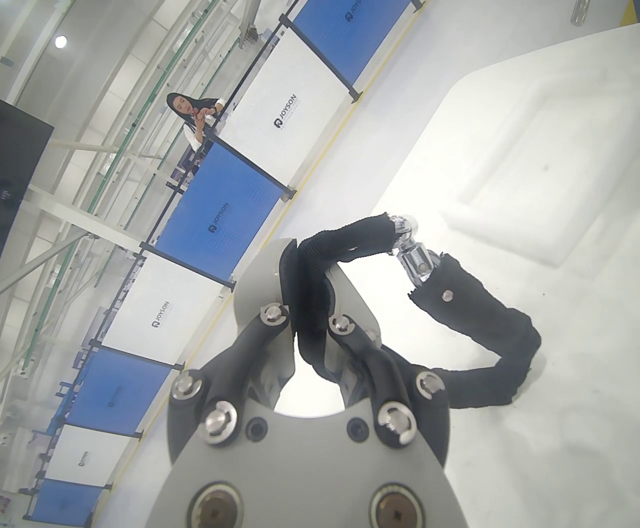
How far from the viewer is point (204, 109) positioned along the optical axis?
2.321m

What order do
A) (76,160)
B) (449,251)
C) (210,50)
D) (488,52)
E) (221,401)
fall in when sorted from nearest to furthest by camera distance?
1. (221,401)
2. (449,251)
3. (488,52)
4. (76,160)
5. (210,50)

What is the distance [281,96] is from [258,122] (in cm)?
38.3

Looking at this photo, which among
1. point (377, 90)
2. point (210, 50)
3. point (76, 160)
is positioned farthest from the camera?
point (210, 50)

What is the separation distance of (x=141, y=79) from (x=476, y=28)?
7466 mm

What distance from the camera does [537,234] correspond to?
268 millimetres

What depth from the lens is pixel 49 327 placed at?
433.2 cm

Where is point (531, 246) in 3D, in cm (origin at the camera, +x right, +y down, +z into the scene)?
(26.1, -2.1, 27.0)

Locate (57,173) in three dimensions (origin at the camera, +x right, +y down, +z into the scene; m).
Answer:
(-6.001, -2.134, 5.198)

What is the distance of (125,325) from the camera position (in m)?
2.864

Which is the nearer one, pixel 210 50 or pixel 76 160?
pixel 76 160

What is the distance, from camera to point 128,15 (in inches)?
167.46

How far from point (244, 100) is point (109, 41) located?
4.749 m

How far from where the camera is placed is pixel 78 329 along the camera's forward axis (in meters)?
4.490

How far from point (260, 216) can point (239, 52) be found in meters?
6.760

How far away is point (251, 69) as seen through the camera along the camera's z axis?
2394 millimetres

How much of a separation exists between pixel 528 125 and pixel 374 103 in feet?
8.828

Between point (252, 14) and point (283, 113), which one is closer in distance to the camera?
point (283, 113)

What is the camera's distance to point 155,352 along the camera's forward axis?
3.137 metres

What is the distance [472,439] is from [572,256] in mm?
223

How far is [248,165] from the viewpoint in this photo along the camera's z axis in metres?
2.776

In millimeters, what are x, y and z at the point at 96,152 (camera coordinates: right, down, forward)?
(-5529, -2884, 5809)

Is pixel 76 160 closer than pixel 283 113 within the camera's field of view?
No
